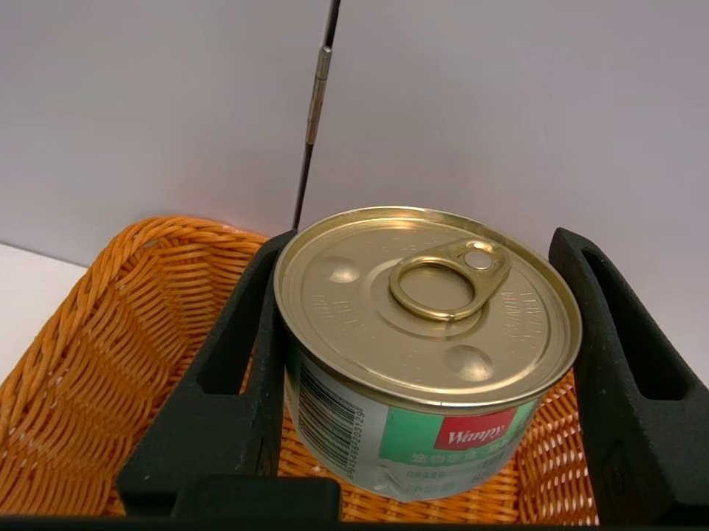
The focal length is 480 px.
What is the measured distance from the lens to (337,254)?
10.5 centimetres

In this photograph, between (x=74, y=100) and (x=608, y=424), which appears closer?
(x=608, y=424)

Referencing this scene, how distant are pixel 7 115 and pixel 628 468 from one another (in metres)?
0.296

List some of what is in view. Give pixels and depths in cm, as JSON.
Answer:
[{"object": "small tin can", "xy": [420, 325], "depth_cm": 9.1}]

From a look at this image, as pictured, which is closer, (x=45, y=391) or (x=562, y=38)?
(x=562, y=38)

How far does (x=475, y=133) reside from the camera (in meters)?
0.198

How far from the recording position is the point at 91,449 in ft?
0.779

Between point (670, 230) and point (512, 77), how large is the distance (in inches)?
4.30

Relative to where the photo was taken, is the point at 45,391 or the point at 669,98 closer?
the point at 669,98

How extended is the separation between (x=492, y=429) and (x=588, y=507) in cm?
20.5

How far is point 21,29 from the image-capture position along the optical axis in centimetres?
20.7

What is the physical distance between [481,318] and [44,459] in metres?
0.210

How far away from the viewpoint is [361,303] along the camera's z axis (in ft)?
0.310

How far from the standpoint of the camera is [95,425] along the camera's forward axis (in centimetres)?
24.0

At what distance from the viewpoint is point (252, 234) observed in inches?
10.80

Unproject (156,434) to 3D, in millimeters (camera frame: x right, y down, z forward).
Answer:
(-30, 25, 73)

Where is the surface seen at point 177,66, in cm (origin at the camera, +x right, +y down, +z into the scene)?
(-7.3, -8.3, 20.4)

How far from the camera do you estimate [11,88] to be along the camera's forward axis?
0.232 metres
